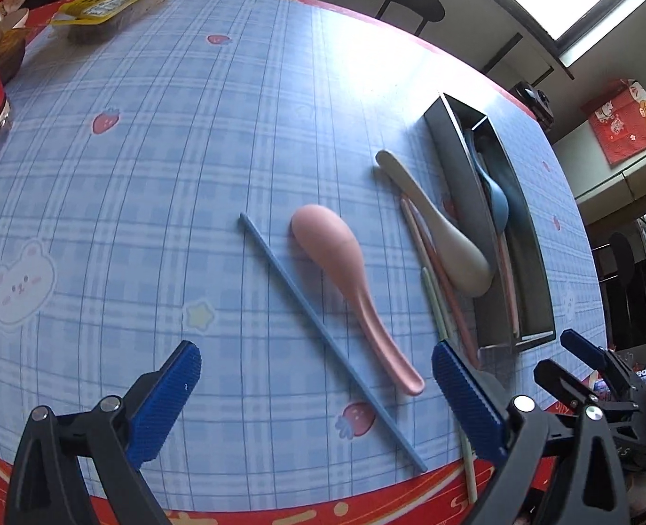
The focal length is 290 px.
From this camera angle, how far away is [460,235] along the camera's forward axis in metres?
0.213

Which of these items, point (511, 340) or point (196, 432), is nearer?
point (196, 432)

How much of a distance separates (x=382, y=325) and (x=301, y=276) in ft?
0.206

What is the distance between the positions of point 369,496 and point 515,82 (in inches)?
73.35

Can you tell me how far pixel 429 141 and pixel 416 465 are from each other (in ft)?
1.020

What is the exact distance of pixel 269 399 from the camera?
15.3 cm

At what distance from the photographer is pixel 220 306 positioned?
0.160 metres

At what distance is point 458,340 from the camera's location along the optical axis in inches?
8.46

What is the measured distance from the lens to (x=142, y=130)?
0.566ft

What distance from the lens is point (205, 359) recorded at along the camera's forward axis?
14.7 cm

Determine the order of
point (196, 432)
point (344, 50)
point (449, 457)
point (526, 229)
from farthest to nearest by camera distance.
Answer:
1. point (344, 50)
2. point (526, 229)
3. point (449, 457)
4. point (196, 432)

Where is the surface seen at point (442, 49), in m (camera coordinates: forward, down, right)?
(1.027, -1.026, 0.581)

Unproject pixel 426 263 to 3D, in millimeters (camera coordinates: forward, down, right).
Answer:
(223, 1, 83)

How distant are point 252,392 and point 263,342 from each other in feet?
0.100

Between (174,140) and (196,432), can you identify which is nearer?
(196,432)

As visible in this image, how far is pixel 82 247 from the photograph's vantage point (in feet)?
0.445

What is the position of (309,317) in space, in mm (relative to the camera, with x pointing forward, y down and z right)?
(177, 34, -8)

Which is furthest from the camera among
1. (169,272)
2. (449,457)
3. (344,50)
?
(344,50)

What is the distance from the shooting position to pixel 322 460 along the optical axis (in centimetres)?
15.0

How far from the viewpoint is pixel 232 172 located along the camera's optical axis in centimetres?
18.9

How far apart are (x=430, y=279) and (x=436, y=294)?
1.3 cm

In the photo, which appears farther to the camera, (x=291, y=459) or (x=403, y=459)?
(x=403, y=459)

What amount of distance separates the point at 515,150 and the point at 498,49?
1182 mm
